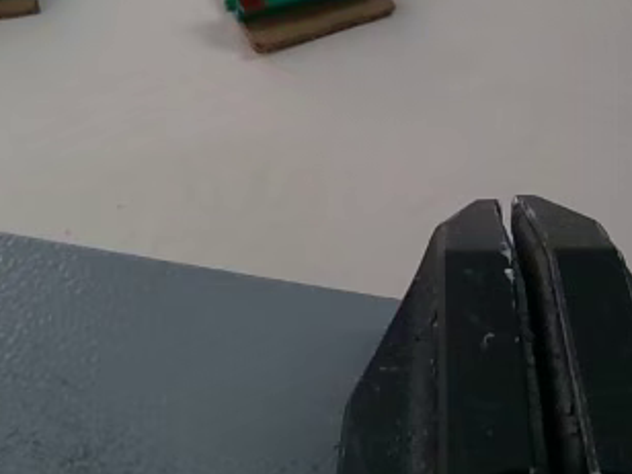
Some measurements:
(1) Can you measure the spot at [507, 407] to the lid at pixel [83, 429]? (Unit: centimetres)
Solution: 5.0
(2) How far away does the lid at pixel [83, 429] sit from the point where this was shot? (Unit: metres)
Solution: 0.093
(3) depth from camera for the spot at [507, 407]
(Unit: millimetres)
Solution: 63
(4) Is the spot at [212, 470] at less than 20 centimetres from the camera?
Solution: Yes
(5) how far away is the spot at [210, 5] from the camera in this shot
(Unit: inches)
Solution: 8.2
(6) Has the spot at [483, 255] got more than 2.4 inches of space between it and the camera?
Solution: Yes
